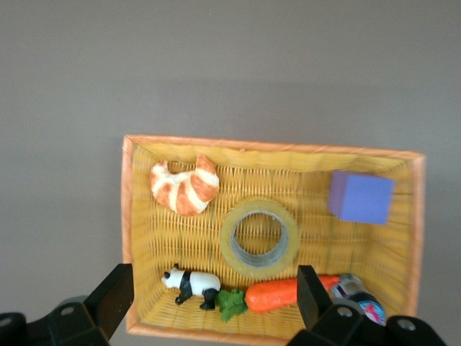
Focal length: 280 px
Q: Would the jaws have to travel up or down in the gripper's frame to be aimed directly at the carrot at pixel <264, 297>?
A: down
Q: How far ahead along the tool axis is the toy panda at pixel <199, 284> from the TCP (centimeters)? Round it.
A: 24
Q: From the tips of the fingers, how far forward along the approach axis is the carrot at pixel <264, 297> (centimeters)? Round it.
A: 24
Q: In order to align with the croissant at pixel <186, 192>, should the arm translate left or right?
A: left
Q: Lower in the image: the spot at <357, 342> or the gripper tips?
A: The spot at <357, 342>.
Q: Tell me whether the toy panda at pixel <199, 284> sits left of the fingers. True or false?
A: True.
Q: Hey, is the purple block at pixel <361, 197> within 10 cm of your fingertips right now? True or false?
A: False.
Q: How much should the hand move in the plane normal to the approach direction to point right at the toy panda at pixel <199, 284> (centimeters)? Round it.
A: left: 4, down: 12
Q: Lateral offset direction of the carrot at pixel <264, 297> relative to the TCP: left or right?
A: right
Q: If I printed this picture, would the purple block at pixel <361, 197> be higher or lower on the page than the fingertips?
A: Higher.
